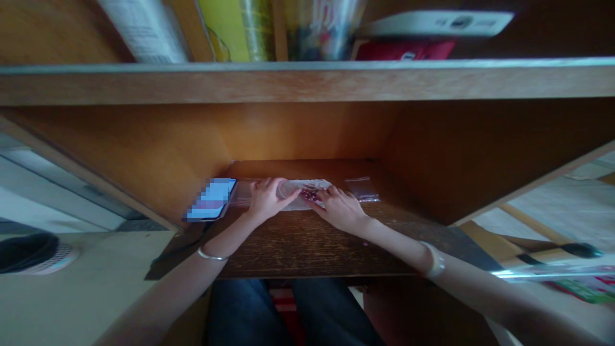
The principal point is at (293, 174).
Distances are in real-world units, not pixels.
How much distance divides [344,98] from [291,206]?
32.6cm

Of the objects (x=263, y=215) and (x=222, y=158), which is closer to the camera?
(x=263, y=215)

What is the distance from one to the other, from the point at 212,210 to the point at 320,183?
0.973 ft

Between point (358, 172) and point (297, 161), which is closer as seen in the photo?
point (358, 172)

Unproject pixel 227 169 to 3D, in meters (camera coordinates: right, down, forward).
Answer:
(-0.228, -0.022, 0.528)

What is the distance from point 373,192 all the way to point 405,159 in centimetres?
22.5

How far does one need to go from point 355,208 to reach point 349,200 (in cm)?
2.1

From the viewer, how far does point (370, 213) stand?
0.37 meters

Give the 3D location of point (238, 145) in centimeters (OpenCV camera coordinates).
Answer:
(-19.0, -13.2, 53.1)

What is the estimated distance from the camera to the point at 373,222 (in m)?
0.26

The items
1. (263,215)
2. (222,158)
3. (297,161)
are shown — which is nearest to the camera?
(263,215)

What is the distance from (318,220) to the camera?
0.34 m

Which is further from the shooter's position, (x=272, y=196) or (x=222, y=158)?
(x=222, y=158)

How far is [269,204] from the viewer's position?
310mm

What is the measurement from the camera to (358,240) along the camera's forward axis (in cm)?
30.3

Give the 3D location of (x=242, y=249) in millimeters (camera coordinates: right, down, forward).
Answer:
(-100, 196, 299)

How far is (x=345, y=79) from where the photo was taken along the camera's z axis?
0.11m

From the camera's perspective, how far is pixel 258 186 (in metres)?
0.35

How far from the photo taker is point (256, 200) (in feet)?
1.05

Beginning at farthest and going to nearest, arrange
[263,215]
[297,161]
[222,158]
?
[297,161] > [222,158] > [263,215]

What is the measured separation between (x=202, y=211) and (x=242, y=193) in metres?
0.11

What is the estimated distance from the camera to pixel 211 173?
45.3 cm

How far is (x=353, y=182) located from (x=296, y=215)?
21.3cm
